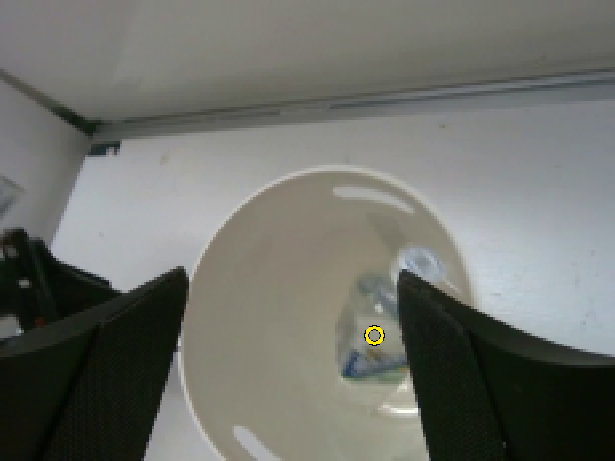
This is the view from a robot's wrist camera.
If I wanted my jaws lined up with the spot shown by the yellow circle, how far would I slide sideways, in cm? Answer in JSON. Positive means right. {"right_cm": 6.0}
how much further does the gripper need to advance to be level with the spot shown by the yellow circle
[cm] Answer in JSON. {"answer_cm": 4.9}
